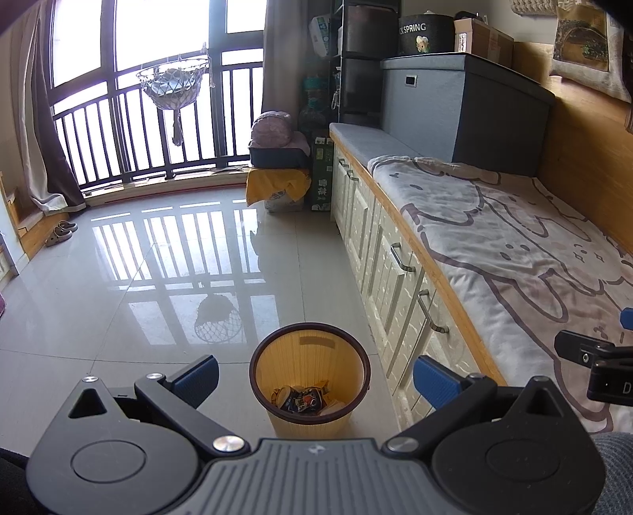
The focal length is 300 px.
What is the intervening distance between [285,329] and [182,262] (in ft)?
2.945

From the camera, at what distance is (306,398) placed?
0.686 meters

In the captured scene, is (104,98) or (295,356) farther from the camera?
(104,98)

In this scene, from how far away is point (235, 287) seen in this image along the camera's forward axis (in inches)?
46.95

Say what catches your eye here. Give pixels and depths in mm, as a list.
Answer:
- white drawers (380, 258): 813 mm
- trash (305, 398): 689 mm
- tiled floor (139, 297): 1120 mm

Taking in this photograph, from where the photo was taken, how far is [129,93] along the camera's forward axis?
4.971ft

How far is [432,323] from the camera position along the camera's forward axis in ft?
1.532

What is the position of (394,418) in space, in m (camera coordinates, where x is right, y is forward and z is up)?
(0.217, 0.744, -0.360)

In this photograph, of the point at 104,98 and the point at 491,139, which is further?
the point at 104,98

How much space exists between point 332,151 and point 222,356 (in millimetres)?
1170

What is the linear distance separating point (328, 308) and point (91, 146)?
7.751 ft

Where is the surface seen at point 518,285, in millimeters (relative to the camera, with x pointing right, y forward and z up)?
(283, 343, 6)

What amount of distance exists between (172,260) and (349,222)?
34.30 inches

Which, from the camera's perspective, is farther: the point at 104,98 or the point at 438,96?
the point at 104,98

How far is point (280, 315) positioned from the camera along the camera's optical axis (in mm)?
1077

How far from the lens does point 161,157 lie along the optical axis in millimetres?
1919

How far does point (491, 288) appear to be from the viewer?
1.099 ft

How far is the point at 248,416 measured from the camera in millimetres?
758
